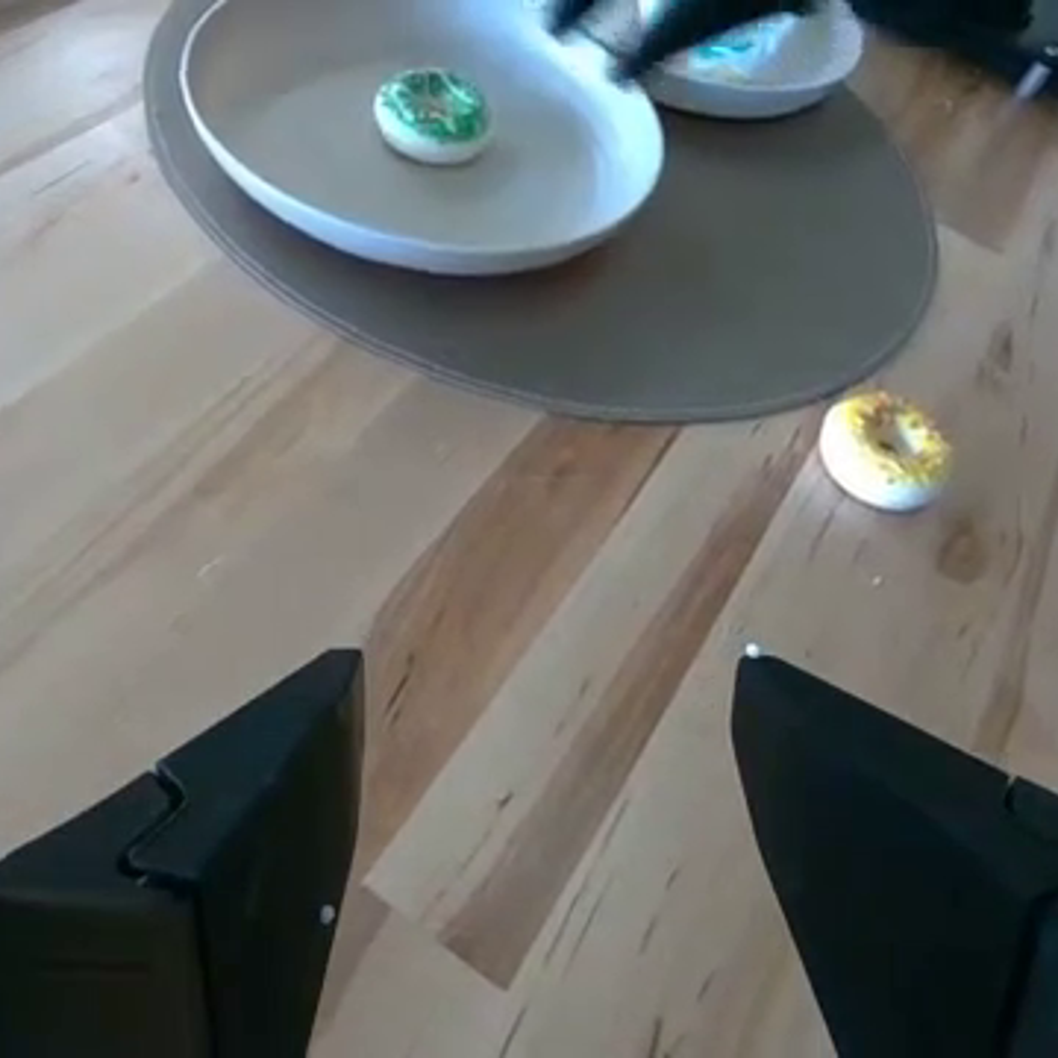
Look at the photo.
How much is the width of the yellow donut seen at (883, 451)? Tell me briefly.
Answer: Looks like 4.8 centimetres.
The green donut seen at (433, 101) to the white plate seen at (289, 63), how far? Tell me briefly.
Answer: Close to 6.9 centimetres.
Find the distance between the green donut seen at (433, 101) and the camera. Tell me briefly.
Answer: Approximately 40.1 centimetres.
